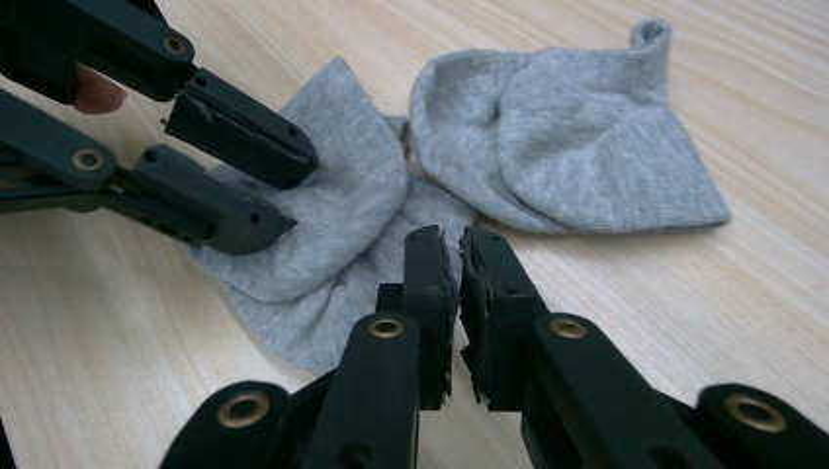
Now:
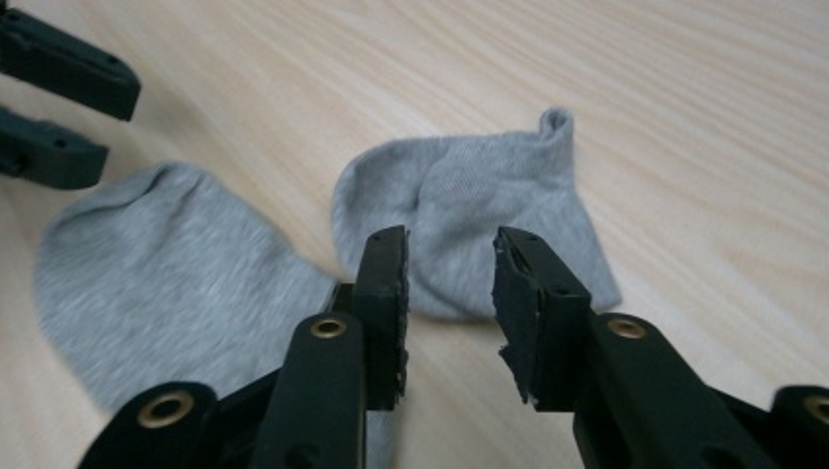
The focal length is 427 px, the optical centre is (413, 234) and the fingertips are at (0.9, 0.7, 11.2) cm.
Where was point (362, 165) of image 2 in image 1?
[442, 66]
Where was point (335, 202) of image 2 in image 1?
[415, 96]
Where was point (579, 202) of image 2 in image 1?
[675, 119]
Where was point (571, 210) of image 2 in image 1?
[669, 124]
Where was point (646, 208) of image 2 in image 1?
[748, 132]
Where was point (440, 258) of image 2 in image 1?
[524, 169]
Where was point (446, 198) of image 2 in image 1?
[532, 104]
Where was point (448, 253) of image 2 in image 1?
[531, 164]
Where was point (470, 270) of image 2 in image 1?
[557, 181]
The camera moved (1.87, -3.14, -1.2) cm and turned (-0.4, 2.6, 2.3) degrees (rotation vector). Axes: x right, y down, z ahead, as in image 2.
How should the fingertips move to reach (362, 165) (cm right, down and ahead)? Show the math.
Same point in image 1: (442, 66)
Lens distortion: small
Without the rotation = (442, 66) rotated by (0.4, -2.6, -2.3) degrees = (416, 62)
Shift in y = 62 - 165 = -103 px
Pixels from centre = 62 - 234 = -172 px
Depth = (focal length * move down - pixels from centre * move ahead) / shift = (427 * (-3.14) - (-172) * (-1.2)) / (-103) = (-1340.78 - 206.4) / (-103) = -1547.18 / (-103) = 15.0 cm
Right of the camera = (x - centre x) * depth / focal length = (362 - 413) * 15.0 / 427 = -1.8 cm
Down from the camera = (y - centre y) * depth / focal length = (165 - 234) * 15.0 / 427 = -2.4 cm
Offset = (right, down, depth) - fingertips = (-1.8, -2.4, 15.0) - (0.9, 0.7, 11.2) = (-2.7, -3.1, 3.8) cm
Between the fingers? no
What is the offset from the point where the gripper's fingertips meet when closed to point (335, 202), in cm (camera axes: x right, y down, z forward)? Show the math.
Same point in image 1: (415, 96)
Lens distortion: small
Without the rotation = (415, 96) rotated by (0.4, -2.6, -2.3) degrees = (390, 93)
Shift in y = 93 - 202 = -109 px
Pixels from centre = 93 - 234 = -141 px
Depth = (focal length * move down - pixels from centre * move ahead) / shift = (427 * (-3.14) - (-141) * (-1.2)) / (-109) = (-1340.78 - 169.2) / (-109) = -1509.98 / (-109) = 13.9 cm
Right of the camera = (x - centre x) * depth / focal length = (335 - 413) * 13.9 / 427 = -2.5 cm
Down from the camera = (y - centre y) * depth / focal length = (202 - 234) * 13.9 / 427 = -1.0 cm
Offset = (right, down, depth) - fingertips = (-2.5, -1.0, 13.9) - (0.9, 0.7, 11.2) = (-3.4, -1.7, 2.7) cm
Between the fingers? no
